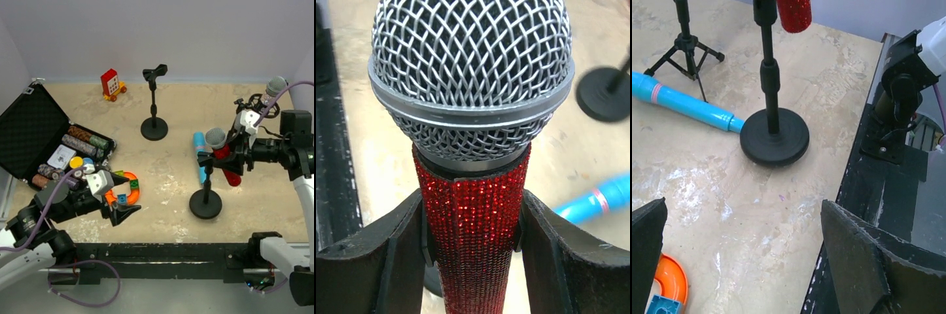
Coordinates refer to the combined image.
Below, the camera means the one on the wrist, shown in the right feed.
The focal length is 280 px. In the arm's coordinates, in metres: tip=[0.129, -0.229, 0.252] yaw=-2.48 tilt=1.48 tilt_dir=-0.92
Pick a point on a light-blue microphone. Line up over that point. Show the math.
Light-blue microphone: pixel (677, 101)
Going straight down, the gripper lands at: (741, 296)
Offset right in the image ≈ -0.119 m
Offset up in the image ≈ 0.298 m
Image right, in the arm's axes = (cos(yaw), sin(yaw)) = (cos(-2.48), sin(-2.48)) = (-0.789, -0.614)
Image up, in the arm's axes = (-sin(yaw), cos(yaw)) = (0.614, -0.789)
Move = offset right · image right + offset up · image up = -0.119 · (-0.789, -0.614) + 0.298 · (0.614, -0.789) = (0.277, -0.162) m
Target = tip + move = (0.129, -0.229) + (0.277, -0.162) = (0.406, -0.391) m
Distance to move = √(0.277² + (-0.162)²) = 0.321 m
Lined up already (within 0.02 m)? 0.321 ≥ 0.02, so no
